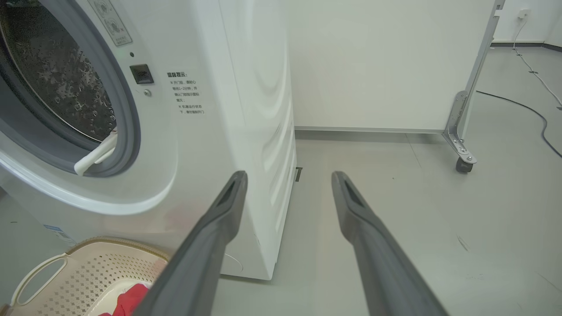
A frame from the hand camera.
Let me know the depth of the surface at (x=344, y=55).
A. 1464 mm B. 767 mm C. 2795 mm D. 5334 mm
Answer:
B
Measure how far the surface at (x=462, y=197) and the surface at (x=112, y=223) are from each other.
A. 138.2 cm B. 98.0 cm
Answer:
B
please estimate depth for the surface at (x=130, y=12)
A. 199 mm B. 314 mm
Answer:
A
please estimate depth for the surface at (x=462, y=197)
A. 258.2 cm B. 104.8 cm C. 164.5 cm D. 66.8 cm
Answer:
D
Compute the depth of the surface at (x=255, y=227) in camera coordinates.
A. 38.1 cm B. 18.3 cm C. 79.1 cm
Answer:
A
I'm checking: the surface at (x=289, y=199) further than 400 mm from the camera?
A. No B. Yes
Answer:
B
